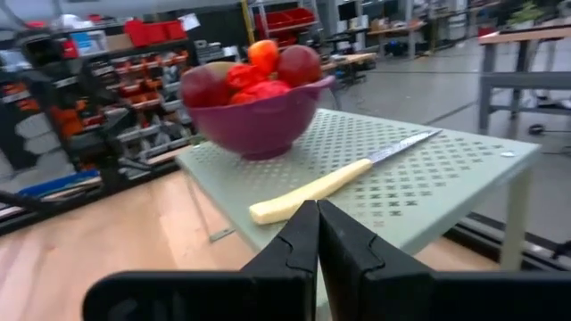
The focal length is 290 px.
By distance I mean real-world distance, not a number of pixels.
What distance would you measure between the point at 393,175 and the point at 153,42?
2.309 m

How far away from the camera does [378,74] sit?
549.1cm

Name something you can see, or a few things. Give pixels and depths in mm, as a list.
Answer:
- purple bowl (260, 126): 262 mm

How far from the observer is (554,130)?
2307 millimetres

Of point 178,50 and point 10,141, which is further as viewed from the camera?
point 10,141

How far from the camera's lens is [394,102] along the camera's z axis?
383.7 centimetres

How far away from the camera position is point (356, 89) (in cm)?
488.6

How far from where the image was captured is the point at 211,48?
422.3 cm

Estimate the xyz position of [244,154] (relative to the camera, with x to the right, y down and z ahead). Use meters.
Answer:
(-0.047, -0.008, 0.316)

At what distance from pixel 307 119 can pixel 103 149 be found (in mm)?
570

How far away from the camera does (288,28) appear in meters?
4.838

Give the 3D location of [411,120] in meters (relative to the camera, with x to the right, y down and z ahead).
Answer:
(1.347, -0.450, 3.111)

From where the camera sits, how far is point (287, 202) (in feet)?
0.646

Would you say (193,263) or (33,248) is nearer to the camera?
(193,263)

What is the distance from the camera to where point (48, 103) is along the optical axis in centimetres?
48.4

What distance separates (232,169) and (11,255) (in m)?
0.520

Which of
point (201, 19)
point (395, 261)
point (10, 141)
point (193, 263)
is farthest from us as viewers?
point (201, 19)

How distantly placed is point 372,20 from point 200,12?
11.159 ft
